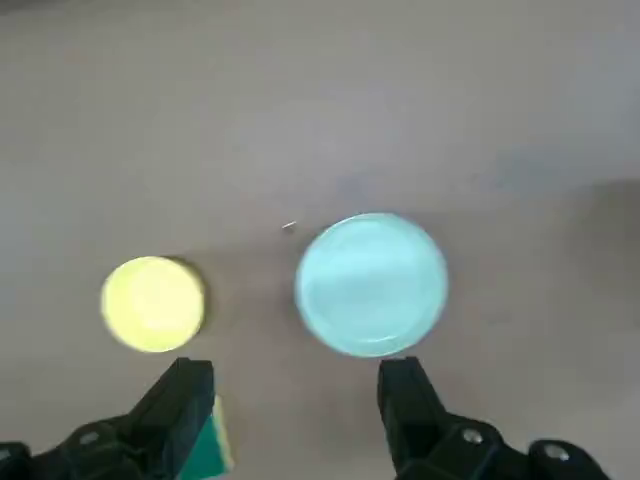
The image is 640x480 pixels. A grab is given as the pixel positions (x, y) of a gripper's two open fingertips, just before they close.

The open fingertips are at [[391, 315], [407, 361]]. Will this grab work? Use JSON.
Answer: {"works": true}

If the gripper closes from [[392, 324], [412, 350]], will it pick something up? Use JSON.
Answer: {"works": true}

